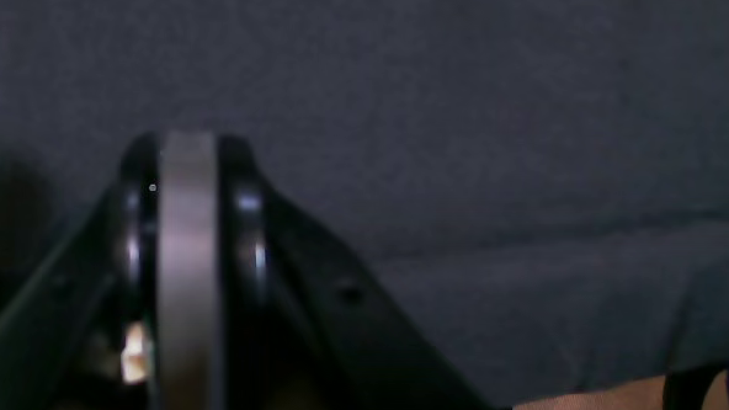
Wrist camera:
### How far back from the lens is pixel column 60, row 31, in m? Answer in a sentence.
From the lens, pixel column 60, row 31 is about 0.149 m away.

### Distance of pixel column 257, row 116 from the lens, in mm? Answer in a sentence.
From where the picture was taken, pixel column 257, row 116 is about 179 mm away.

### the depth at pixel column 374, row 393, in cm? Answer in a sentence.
Pixel column 374, row 393 is at a depth of 6.8 cm.

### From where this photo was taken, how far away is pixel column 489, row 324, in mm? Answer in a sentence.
Pixel column 489, row 324 has a depth from the camera of 231 mm.

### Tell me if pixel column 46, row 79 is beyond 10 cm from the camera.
yes

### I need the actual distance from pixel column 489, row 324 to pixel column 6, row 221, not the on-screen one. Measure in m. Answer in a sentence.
The Euclidean distance from pixel column 489, row 324 to pixel column 6, row 221 measures 0.153 m.

